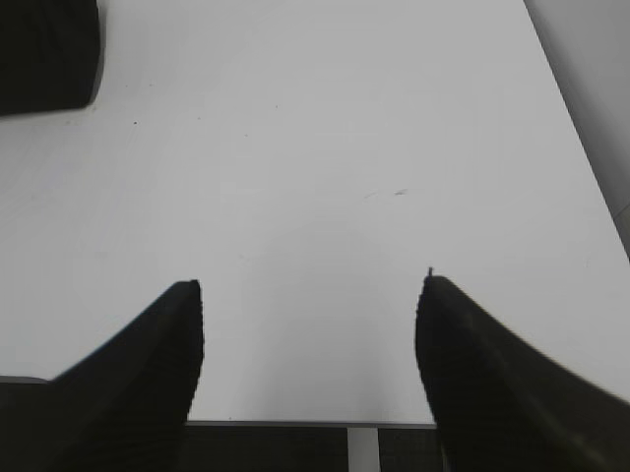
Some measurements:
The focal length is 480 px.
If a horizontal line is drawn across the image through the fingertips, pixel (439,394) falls below it.
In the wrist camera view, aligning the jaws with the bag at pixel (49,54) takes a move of 7.7 inches left and 1.3 inches up.
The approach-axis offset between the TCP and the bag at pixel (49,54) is 11.7 inches.
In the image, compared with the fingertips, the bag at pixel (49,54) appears higher.
